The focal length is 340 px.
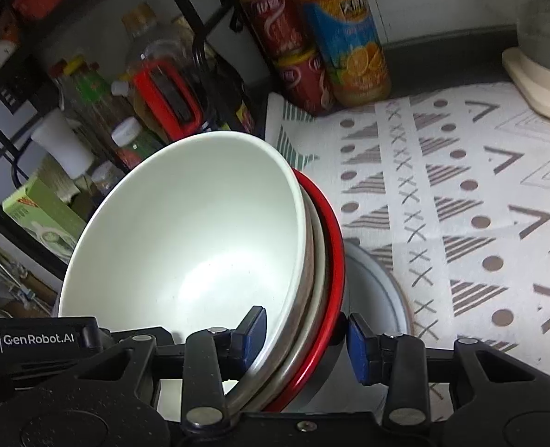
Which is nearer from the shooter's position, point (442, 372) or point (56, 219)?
point (442, 372)

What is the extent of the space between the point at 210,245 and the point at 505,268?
221 millimetres

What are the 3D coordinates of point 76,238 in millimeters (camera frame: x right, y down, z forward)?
(-297, 20, 453)

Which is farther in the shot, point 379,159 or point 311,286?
point 379,159

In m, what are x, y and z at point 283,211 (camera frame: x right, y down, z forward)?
(0.004, -0.006, 0.157)

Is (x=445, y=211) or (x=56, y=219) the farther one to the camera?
(x=56, y=219)

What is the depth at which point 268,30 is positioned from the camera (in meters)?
0.38

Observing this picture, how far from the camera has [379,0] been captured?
15.20 inches

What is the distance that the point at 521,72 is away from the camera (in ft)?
1.04

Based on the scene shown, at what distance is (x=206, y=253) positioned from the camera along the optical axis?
0.20 meters

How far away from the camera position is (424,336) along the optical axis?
22.8 centimetres

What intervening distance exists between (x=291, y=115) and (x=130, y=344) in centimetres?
37.3

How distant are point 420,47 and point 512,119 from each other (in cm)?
17.8

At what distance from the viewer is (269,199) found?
16.4 centimetres

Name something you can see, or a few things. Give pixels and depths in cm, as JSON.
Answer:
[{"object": "patterned cloth", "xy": [505, 206], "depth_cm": 25.8}]

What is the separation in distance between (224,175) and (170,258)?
0.200ft

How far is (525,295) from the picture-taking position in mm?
207

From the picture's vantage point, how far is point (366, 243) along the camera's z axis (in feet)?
0.98
